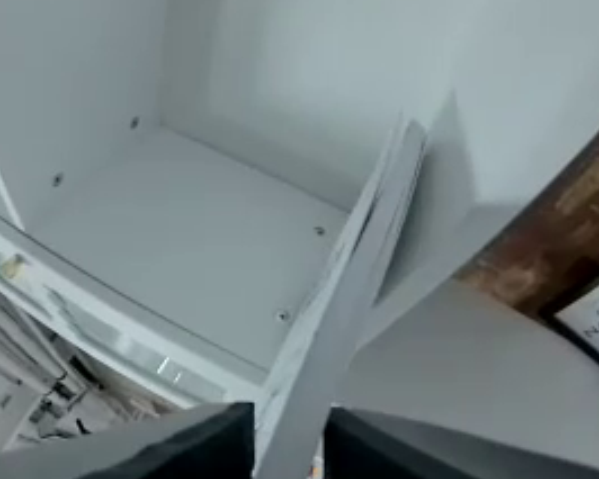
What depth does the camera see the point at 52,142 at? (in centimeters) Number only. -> 27.7
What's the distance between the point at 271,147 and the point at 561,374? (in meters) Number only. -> 0.513
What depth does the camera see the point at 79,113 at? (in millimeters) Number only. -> 295
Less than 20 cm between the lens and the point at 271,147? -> Nope
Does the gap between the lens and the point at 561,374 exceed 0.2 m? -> Yep
